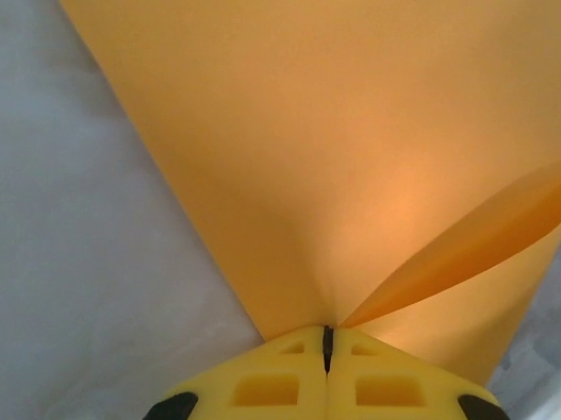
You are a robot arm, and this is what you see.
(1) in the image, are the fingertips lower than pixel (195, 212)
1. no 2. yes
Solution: 2
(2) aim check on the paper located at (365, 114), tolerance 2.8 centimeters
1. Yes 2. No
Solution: 2
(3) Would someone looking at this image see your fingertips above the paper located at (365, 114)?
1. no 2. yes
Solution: 1
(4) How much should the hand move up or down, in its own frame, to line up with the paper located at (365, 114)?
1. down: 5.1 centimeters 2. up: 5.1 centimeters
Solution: 2
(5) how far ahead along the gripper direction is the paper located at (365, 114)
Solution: 0.8 centimeters
